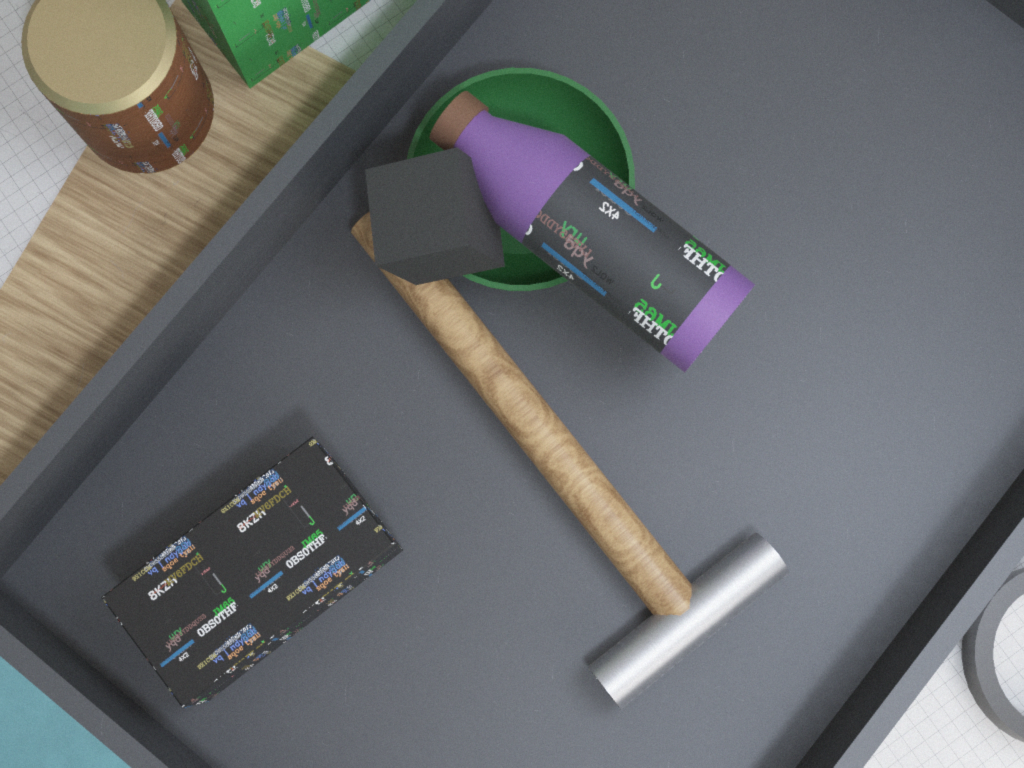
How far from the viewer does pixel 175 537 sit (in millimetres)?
835

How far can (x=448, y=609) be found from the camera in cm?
83.1

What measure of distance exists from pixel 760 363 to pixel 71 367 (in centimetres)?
36.5

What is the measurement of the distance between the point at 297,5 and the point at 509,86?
0.117 meters

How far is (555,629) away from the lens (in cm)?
82.9

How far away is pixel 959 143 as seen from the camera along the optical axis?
869 mm

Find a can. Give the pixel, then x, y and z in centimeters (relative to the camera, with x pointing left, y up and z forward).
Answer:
[120, 79], at (18.5, 14.4, 76.0)

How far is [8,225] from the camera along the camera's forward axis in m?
0.865

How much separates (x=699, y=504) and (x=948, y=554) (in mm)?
132

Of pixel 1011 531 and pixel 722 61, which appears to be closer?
pixel 1011 531

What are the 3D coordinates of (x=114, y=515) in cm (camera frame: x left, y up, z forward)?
(20.7, -6.8, 83.7)

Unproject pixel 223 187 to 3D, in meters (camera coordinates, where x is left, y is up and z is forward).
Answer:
(0.155, 0.106, 0.866)

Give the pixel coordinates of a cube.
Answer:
(431, 219)

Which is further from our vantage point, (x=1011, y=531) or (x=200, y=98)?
(x=200, y=98)

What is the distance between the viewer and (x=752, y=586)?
80.8 cm

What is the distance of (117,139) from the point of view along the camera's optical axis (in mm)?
801

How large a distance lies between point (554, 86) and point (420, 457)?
206mm

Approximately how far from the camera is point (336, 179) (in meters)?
0.857

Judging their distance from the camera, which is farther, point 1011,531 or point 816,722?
point 816,722
